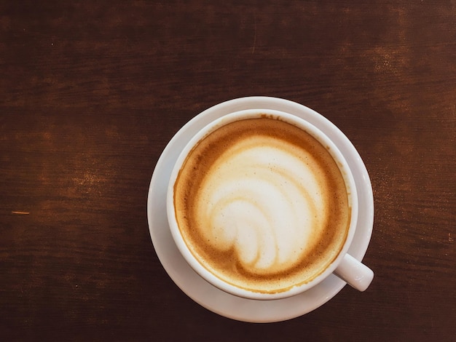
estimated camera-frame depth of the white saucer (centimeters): 45.5
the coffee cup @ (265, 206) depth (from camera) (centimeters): 43.5
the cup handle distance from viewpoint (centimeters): 43.0
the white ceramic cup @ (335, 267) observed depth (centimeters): 42.7
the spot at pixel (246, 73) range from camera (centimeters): 48.8
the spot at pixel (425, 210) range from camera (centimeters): 48.7
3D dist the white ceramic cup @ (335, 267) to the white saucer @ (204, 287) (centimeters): 8.4
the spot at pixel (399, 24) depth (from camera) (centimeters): 49.0
